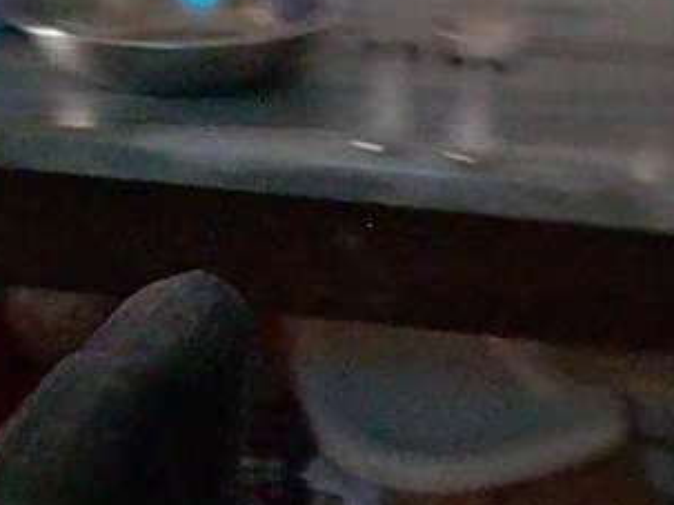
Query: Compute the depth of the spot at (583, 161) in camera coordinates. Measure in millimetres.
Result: 364 millimetres
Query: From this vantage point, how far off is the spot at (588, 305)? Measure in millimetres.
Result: 343 millimetres
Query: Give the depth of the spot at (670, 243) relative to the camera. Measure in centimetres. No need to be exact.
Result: 32 centimetres
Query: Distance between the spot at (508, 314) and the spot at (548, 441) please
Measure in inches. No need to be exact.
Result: 15 inches
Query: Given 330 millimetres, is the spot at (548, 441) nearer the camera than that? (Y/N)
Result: N
